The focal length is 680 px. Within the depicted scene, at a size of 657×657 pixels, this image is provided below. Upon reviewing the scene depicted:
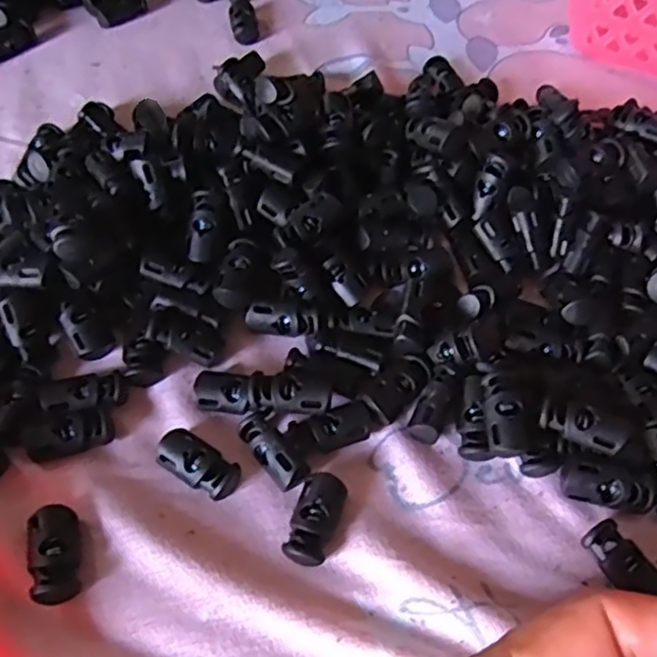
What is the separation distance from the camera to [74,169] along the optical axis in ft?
0.883

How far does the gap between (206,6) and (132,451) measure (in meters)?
0.262

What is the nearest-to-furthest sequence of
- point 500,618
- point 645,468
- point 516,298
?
point 500,618
point 645,468
point 516,298

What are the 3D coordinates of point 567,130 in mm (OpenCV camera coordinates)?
(96, -80, 276)

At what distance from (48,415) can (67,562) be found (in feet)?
0.171

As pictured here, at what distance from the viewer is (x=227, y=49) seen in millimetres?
354

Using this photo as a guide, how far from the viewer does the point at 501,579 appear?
0.208 m

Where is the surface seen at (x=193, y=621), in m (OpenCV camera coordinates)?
(-0.039, 0.084, 0.195)

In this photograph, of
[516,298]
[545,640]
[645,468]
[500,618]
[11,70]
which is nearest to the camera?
[545,640]

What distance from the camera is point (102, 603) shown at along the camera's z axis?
0.651ft

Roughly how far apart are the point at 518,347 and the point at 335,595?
107mm

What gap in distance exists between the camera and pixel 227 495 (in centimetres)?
22.2

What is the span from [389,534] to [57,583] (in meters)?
0.099

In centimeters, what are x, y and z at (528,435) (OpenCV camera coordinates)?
(6.5, 3.5, 22.0)

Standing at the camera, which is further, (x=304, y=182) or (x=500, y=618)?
(x=304, y=182)

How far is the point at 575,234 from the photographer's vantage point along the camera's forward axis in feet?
0.880

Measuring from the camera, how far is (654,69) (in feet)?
1.090

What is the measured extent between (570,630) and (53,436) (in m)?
0.164

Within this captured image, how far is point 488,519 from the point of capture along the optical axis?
21.8 centimetres

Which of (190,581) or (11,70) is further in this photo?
(11,70)

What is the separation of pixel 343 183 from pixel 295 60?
4.25 inches

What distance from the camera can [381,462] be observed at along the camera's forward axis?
0.756ft

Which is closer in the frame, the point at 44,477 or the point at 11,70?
the point at 44,477
